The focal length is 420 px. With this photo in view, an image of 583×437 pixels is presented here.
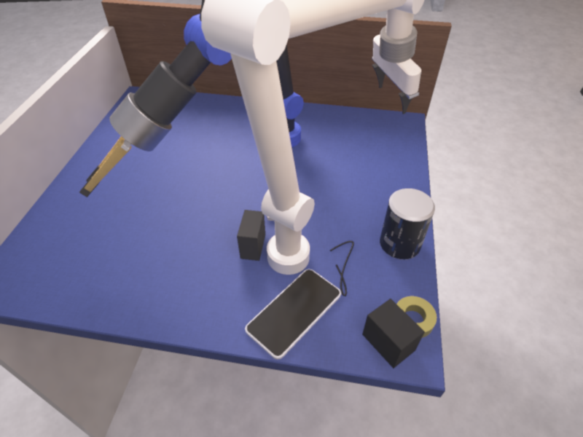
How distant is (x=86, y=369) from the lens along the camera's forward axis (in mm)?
1098

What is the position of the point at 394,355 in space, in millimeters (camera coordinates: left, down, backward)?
(-144, 191, -588)

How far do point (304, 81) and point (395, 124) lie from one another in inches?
9.94

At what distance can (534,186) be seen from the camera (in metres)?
1.957

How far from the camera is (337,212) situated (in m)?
0.821

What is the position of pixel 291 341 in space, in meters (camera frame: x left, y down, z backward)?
(0.001, 0.185, -0.631)

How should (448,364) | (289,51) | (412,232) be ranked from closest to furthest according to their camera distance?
(412,232) < (289,51) < (448,364)

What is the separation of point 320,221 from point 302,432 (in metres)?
0.771

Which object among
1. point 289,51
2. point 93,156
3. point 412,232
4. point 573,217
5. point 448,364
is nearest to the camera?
point 412,232

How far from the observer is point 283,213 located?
620 millimetres

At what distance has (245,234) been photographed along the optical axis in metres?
0.700

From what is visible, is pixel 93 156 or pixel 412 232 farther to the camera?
pixel 93 156

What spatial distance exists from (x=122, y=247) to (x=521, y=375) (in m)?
1.295

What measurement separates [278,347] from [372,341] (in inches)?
5.50

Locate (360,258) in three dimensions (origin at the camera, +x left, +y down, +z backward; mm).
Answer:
(-122, 72, -745)

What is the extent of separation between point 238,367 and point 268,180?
98.8 cm

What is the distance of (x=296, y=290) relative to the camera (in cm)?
69.2

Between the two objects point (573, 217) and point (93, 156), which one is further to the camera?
point (573, 217)

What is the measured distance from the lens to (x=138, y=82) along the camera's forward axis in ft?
3.773

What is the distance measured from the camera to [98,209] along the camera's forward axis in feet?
2.713

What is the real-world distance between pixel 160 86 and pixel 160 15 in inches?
20.18

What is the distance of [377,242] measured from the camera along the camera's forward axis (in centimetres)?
77.1

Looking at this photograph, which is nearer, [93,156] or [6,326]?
[6,326]
